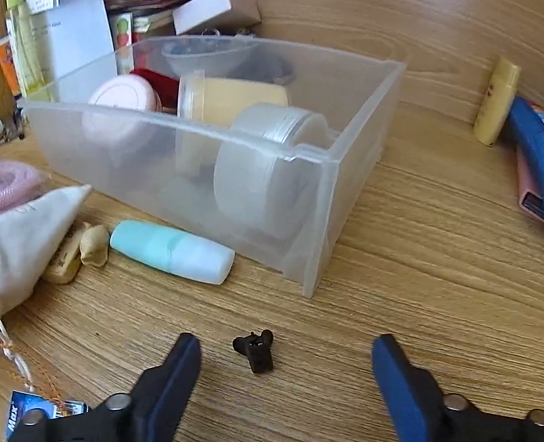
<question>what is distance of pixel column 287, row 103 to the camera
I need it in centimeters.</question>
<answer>18.1 cm</answer>
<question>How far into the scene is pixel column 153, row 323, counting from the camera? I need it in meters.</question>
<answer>0.136 m</answer>
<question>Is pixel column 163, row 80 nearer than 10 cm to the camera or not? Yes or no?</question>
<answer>no</answer>
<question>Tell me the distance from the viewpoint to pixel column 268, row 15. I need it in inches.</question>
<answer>12.7 in</answer>
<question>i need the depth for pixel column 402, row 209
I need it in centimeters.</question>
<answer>19.6 cm</answer>
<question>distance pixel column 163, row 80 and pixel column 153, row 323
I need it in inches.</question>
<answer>7.5 in</answer>
